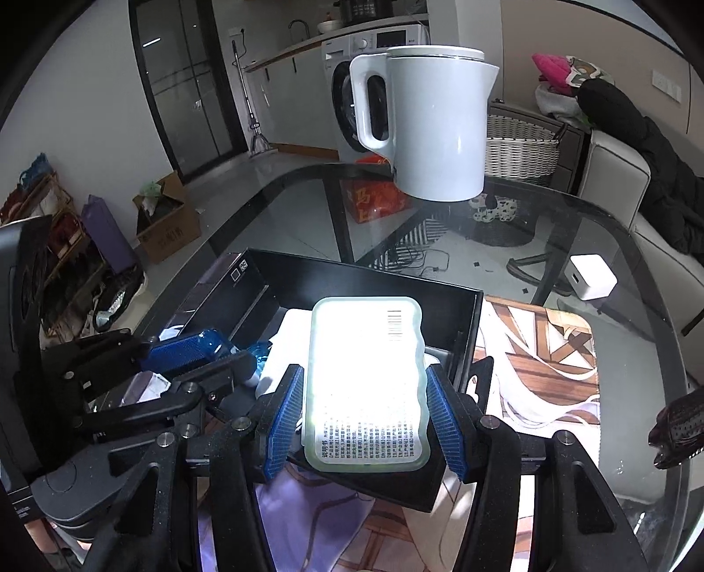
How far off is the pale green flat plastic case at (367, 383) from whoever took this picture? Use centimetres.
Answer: 10.8 cm
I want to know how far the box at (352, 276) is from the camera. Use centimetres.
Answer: 18.3 cm
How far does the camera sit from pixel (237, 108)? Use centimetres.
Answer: 169.1 cm
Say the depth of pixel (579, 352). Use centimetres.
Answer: 17.9 cm
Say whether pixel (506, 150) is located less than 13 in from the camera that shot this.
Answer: no
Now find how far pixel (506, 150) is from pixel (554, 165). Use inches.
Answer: 10.3 in
